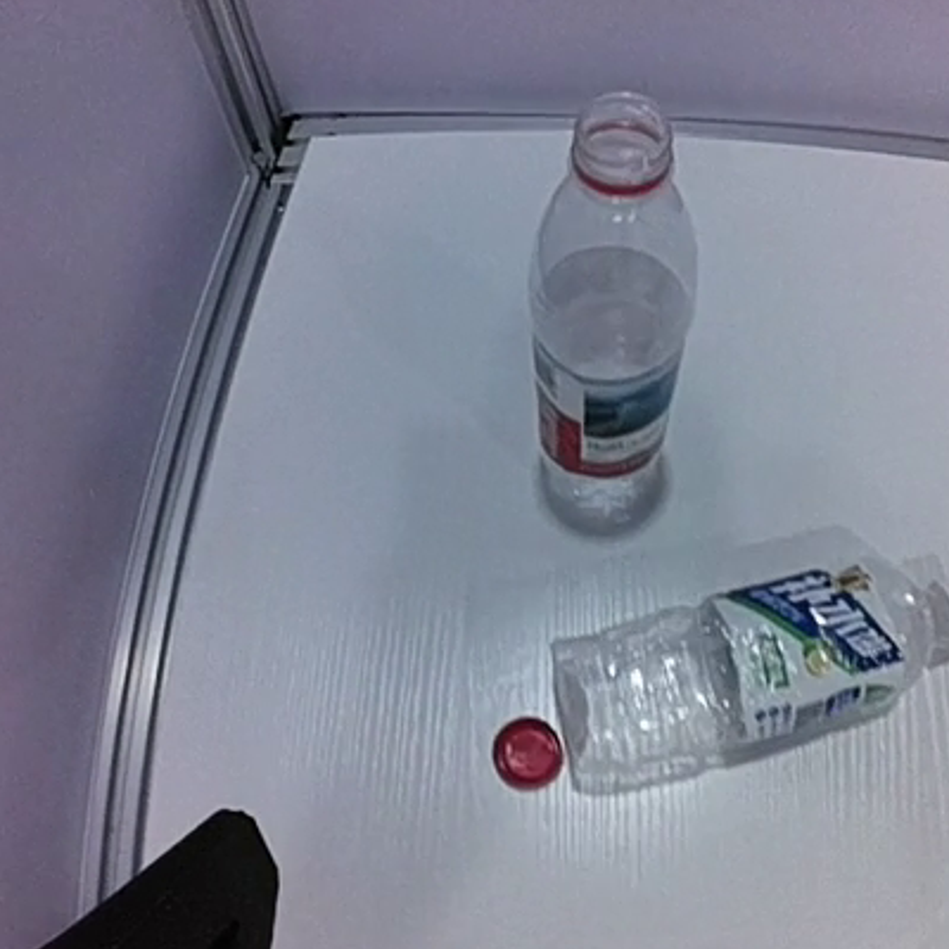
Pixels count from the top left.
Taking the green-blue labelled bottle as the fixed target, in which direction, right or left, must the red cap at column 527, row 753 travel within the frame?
right
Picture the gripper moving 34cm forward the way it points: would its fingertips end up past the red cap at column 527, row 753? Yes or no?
yes
